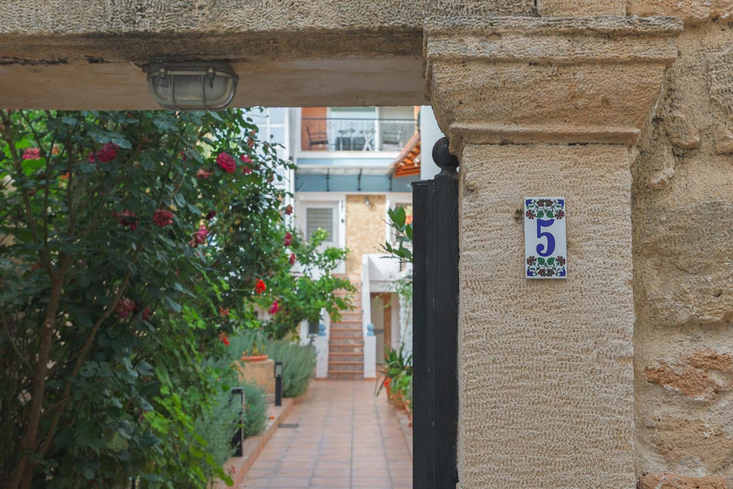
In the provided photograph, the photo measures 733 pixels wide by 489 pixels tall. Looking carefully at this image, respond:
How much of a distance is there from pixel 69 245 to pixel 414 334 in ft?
5.37

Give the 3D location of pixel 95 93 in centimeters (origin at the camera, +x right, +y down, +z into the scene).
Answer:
(-80, -45, 216)

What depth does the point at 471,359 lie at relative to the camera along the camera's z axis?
152 centimetres

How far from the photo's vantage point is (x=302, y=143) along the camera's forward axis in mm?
19766

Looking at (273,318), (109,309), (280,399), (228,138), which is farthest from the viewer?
(273,318)

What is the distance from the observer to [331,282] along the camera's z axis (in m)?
13.4

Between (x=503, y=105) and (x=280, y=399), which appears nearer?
(x=503, y=105)

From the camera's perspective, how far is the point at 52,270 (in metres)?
3.00

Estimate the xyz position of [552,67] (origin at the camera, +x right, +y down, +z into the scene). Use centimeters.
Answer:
(39, -37, 153)

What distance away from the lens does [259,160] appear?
4.89 metres

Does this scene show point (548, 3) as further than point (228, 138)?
No

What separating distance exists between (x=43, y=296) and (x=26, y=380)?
1.56 feet

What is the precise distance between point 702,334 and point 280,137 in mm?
15455

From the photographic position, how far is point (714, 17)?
1.66m

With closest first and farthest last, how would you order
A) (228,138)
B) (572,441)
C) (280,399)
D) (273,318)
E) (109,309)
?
(572,441)
(109,309)
(228,138)
(280,399)
(273,318)

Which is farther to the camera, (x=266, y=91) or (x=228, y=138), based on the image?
(x=228, y=138)

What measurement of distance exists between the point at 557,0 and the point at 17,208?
2660 millimetres

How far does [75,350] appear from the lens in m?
3.15

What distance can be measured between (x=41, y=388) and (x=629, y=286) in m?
2.41

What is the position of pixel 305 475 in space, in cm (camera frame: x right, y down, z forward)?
(-54, 202, 637)

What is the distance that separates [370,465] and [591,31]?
5811mm

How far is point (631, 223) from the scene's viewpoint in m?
1.62

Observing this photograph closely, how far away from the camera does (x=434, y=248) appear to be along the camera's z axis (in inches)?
66.8
